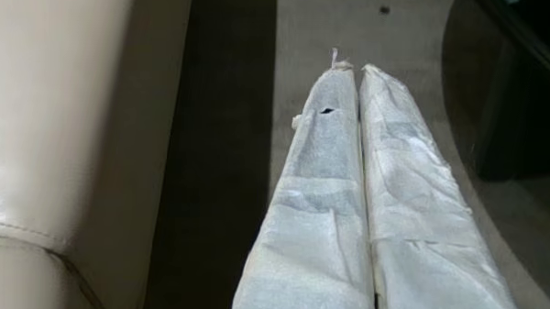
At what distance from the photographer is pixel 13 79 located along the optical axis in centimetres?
37.8

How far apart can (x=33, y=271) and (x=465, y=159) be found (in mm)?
679

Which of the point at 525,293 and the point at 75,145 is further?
the point at 525,293

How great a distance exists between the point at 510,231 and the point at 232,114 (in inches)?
16.88

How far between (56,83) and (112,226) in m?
0.109

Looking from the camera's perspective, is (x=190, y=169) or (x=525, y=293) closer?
(x=525, y=293)

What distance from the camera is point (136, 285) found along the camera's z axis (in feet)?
1.754

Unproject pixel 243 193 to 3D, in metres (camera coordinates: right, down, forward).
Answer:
(-0.043, 0.053, 0.827)

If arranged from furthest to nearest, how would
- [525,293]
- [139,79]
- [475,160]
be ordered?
[475,160]
[525,293]
[139,79]

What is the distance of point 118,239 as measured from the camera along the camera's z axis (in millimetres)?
452

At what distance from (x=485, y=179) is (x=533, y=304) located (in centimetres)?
18.5

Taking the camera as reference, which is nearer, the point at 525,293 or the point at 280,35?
the point at 525,293

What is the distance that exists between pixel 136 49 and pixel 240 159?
1.364 feet

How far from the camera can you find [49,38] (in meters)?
0.398

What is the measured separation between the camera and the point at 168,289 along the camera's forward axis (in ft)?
2.474

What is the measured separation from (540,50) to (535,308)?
1.484ft

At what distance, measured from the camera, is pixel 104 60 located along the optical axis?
15.85 inches

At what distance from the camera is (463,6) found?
3.416 ft

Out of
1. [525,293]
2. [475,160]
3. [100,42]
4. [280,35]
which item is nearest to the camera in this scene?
[100,42]

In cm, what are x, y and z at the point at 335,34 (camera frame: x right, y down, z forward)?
(10.2, -20.5, 100.0)

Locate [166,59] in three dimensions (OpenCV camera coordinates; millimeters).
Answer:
(-111, -98, 607)

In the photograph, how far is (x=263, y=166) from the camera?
0.851 m

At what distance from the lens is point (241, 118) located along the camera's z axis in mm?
896
